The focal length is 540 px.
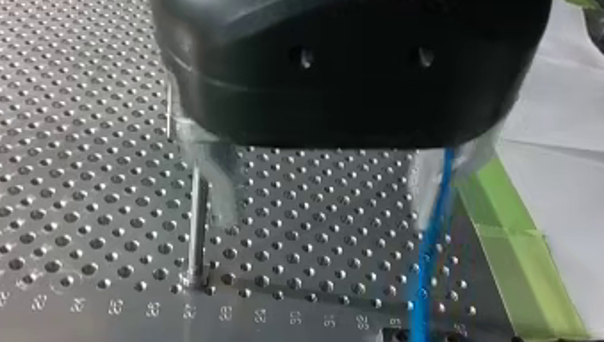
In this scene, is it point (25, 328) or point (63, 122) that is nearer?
point (25, 328)

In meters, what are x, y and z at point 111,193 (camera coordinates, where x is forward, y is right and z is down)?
(0.359, -0.127, 0.015)

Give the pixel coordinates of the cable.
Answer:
(430, 262)

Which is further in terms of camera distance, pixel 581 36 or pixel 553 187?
pixel 581 36

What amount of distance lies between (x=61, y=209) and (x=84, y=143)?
6.9 centimetres

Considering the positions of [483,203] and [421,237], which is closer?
[421,237]

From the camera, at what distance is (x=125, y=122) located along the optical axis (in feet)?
1.377

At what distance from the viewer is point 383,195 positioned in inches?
16.01

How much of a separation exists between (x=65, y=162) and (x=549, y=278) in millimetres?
340

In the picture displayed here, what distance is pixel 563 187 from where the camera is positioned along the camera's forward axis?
45.4 cm

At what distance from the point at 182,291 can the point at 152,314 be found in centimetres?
2.2

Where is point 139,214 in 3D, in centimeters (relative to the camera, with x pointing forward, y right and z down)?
(34.8, -10.5, 2.8)

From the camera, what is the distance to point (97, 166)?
0.376 meters

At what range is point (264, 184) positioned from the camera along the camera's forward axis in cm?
39.1

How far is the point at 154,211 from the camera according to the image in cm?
35.3

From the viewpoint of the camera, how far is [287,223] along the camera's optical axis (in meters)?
0.365

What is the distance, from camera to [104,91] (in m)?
0.446

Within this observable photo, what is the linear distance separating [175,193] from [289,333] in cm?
13.0
